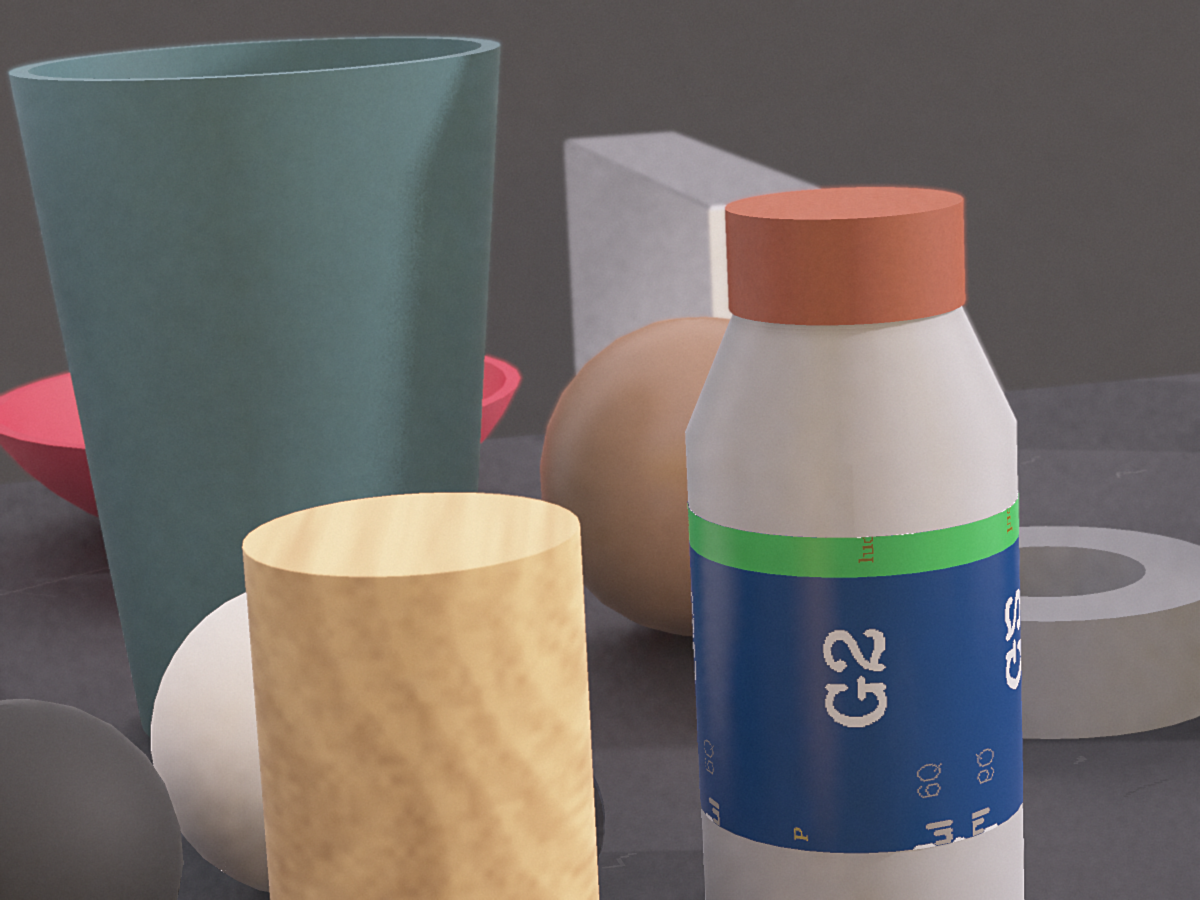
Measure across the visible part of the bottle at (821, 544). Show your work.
True span ≈ 4.1 cm
Opposite edges: (689, 547), (1018, 542)
Apparent span = √((1018 - 689)² + (547 - 542)²) = 329 px
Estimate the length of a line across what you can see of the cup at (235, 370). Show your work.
True span ≈ 6.6 cm
Opposite edges: (76, 403), (486, 320)
Apparent span = √((486 - 76)² + (403 - 320)²) = 418 px
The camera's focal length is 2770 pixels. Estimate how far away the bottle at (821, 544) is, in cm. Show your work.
Depth = focal length × true span / apparent span = 2770 × 4.1 / 329 = 34.5 cm
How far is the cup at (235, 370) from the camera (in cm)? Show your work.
Depth = focal length × true span / apparent span = 2770 × 6.6 / 418 = 43.7 cm
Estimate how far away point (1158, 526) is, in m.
0.56
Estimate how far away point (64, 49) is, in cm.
388.1
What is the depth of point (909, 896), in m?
0.35
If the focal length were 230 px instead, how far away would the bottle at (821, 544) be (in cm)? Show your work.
Depth = focal length × true span / apparent span = 230 × 4.1 / 329 = 2.9 cm
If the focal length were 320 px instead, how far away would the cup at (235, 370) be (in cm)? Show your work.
Depth = focal length × true span / apparent span = 320 × 6.6 / 418 = 5.1 cm
